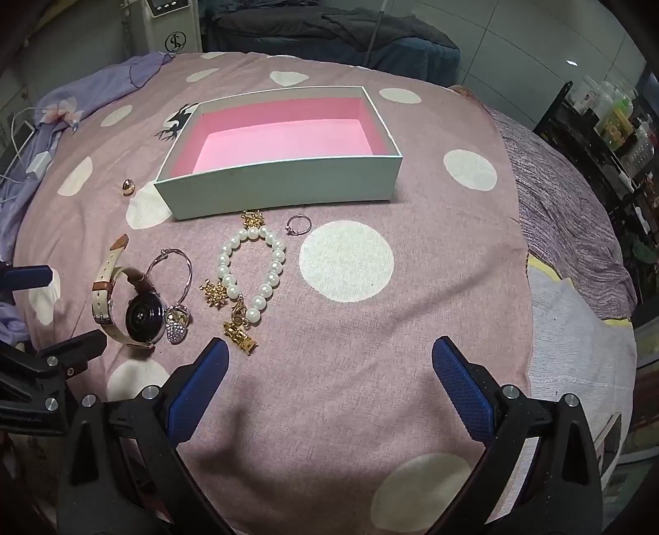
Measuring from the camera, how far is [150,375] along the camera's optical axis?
135 mm

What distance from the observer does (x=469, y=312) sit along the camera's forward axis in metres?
0.164

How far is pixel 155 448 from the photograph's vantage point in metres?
0.040

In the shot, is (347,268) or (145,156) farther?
(145,156)

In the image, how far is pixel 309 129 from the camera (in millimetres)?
268

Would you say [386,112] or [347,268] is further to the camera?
[386,112]

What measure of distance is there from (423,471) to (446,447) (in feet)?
0.069

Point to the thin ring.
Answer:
[298,225]

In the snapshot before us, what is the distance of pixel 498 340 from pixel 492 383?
107mm

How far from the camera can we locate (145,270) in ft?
0.569

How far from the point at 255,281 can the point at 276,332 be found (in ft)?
0.132

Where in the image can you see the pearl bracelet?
[251,272]

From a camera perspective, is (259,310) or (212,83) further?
(212,83)

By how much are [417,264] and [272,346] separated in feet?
0.390

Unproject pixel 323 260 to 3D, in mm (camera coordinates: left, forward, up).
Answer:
(4, 184, 4)

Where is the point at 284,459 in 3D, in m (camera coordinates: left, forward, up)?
(0.026, 0.114, -0.112)

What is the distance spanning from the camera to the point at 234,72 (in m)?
0.358

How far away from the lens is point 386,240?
0.194m

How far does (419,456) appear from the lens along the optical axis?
11.3 centimetres
